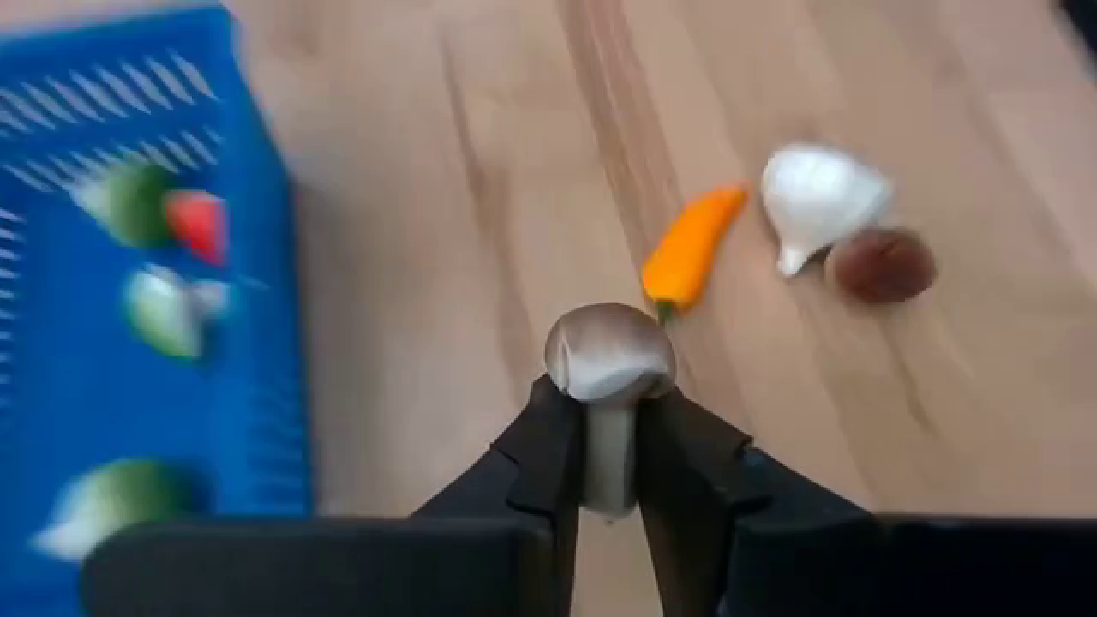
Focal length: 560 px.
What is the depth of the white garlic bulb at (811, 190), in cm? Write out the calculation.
Actual size ≈ 3.3 cm
Opposite edges: (783, 147), (842, 238)
Size in pixels = √((842 − 783)² + (238 − 147)²) = 108 px
Distance = focal length × actual size / size in pixels = 560 × 3.3 / 108 = 17.1 cm
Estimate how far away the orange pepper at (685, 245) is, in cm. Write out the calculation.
Actual size ≈ 1.6 cm
Opposite edges: (666, 236), (714, 259)
Size in pixels = √((714 − 666)² + (259 − 236)²) = 53 px
Distance = focal length × actual size / size in pixels = 560 × 1.6 / 53 = 16.9 cm
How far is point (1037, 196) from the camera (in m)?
0.19
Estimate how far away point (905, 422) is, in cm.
16.4
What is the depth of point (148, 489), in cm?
14.5
